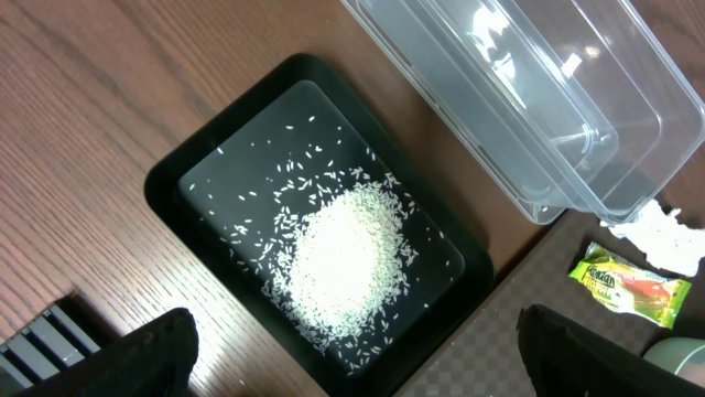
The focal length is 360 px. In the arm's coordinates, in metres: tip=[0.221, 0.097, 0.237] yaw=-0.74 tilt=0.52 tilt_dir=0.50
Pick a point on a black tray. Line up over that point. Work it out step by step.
Black tray: pixel (221, 165)
Spot straight below the gripper: (307, 243)
Offset right in the picture ≈ -0.078 m
Offset up in the picture ≈ 0.070 m
Picture right, in the arm's axes = (cos(yaw), sin(yaw)) = (cos(-0.74), sin(-0.74)) = (0.738, -0.674)
Picture up, in the arm's axes = (-sin(yaw), cos(yaw)) = (0.674, 0.738)
Move = offset right × picture right + offset up × picture up = -0.078 × (0.738, -0.674) + 0.070 × (0.674, 0.738) = (-0.010, 0.104) m
New position = tip + move = (0.221, 0.097) + (-0.010, 0.104) = (0.211, 0.201) m
Distance to move = √((-0.010)² + 0.104²) = 0.104 m
Lined up before the move (within 0.02 m)? 0.104 ≥ 0.02, so no
